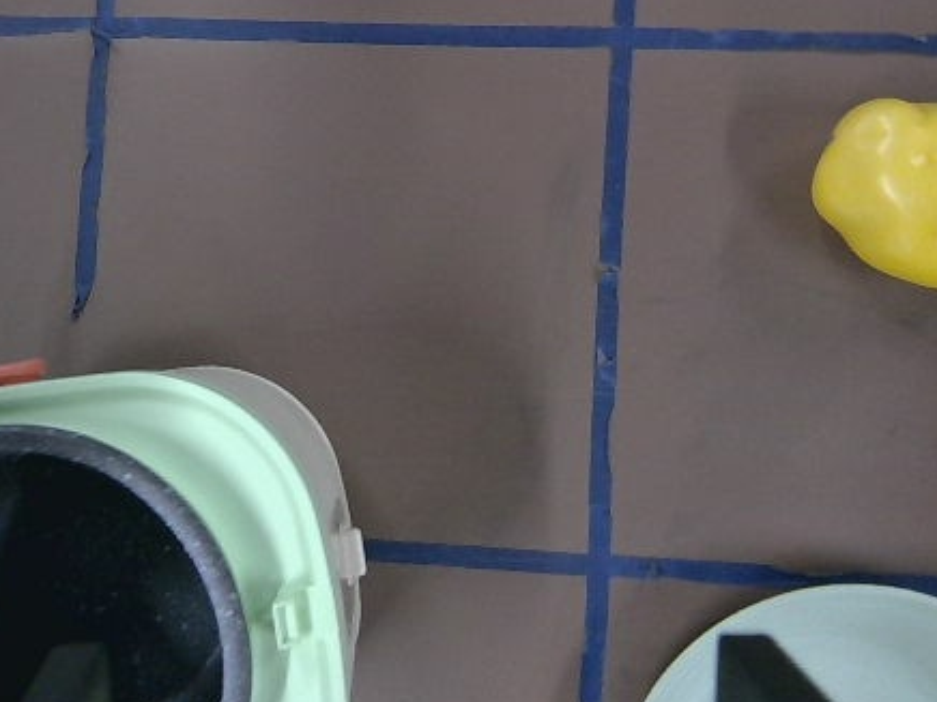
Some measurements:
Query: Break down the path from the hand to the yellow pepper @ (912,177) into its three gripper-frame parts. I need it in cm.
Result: The fingertips need to go 21.8 centimeters right, 8.5 centimeters up and 24.1 centimeters forward.
